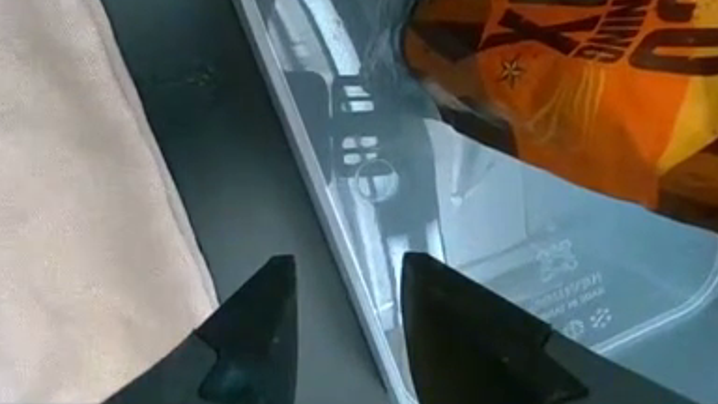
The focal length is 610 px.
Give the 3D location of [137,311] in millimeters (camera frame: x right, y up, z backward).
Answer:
(-59, -29, -156)

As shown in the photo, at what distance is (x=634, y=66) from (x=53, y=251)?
0.136 m

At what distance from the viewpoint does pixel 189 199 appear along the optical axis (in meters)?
0.160

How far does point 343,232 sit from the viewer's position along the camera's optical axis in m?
0.175

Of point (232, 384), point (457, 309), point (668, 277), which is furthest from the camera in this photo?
point (668, 277)

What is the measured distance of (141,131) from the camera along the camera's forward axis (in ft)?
0.475

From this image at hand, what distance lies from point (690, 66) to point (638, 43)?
0.011m

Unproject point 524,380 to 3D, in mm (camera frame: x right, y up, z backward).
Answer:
(17, -18, -65)

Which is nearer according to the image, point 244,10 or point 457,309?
point 457,309

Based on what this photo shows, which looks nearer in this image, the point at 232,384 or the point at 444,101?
the point at 232,384

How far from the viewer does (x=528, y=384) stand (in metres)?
0.064

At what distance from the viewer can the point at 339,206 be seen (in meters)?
0.173

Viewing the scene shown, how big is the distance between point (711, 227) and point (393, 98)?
0.094 meters

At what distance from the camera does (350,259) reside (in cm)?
17.8

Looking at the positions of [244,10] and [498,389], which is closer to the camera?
[498,389]

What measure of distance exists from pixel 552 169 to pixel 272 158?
0.246ft

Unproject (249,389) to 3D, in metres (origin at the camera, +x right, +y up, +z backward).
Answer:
(-0.011, -0.019, -0.061)

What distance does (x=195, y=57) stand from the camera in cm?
15.2

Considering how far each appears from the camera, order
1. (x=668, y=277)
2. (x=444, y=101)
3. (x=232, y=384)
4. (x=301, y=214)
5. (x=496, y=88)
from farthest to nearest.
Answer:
(x=668, y=277), (x=301, y=214), (x=444, y=101), (x=496, y=88), (x=232, y=384)

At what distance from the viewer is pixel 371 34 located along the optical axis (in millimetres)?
163

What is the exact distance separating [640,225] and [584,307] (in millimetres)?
31

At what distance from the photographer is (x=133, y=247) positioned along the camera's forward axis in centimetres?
15.0

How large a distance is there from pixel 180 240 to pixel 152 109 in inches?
1.37
